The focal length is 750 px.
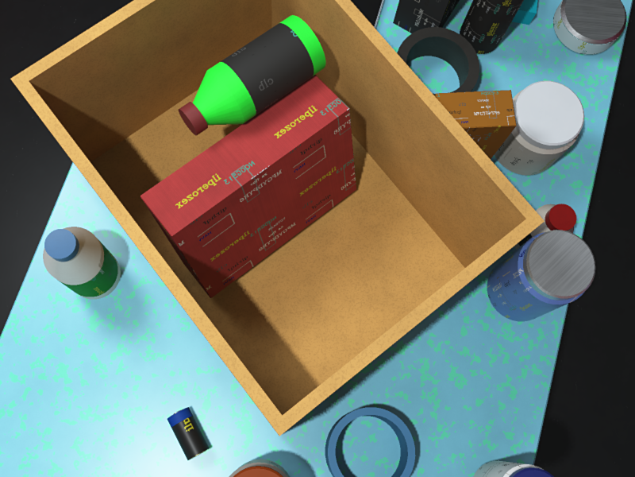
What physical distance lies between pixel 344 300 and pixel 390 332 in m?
0.228

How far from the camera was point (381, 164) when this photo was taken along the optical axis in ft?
2.943

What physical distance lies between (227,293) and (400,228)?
0.218 meters

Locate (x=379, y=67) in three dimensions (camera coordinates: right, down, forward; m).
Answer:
(0.061, -0.167, 0.727)

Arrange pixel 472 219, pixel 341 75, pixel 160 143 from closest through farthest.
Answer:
1. pixel 472 219
2. pixel 341 75
3. pixel 160 143

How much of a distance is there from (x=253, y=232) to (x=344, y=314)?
0.494 feet

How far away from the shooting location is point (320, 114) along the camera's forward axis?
735 mm

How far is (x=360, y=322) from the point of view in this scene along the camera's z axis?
857mm

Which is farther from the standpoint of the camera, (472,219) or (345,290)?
(345,290)

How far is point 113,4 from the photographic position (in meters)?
1.614

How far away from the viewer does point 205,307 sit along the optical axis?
2.796ft

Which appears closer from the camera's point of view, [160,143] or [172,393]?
[172,393]

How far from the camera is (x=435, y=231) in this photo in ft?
2.908

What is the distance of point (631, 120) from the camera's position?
1.608m

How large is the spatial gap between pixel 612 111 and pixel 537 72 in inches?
29.54

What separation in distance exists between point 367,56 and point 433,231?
9.76 inches

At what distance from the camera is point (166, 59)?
809mm

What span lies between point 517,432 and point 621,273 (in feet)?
2.628

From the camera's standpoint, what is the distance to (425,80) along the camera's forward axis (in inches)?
37.10

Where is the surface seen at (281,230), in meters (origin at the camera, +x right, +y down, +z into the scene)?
(-0.040, -0.008, 0.834)

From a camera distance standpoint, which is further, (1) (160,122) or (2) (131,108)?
(1) (160,122)

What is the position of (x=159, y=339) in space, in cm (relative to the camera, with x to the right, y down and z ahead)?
(-17.9, 11.4, 84.3)

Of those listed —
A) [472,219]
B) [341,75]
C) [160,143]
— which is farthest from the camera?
[160,143]
